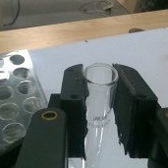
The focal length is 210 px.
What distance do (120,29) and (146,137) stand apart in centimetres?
43.8

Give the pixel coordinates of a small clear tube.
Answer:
(97, 113)

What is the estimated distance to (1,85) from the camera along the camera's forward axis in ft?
0.709

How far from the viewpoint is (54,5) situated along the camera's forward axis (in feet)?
5.939

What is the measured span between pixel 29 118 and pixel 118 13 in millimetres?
1809

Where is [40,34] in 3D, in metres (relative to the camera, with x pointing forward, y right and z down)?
(0.444, -0.091, -0.103)

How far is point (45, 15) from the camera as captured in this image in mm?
1681

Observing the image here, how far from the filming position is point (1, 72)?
0.754 ft

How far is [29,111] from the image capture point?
20.0 centimetres

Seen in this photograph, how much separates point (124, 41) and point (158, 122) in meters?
0.371

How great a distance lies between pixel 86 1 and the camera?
193.2 centimetres

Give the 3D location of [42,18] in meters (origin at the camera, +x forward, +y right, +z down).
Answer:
(1.644, -0.324, -0.515)

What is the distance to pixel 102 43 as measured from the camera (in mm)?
414

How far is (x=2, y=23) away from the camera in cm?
152.5

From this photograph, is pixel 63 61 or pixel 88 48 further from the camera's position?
pixel 88 48

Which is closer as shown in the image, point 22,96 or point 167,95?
point 22,96

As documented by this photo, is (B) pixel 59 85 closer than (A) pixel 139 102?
No

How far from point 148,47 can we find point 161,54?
1.12 inches
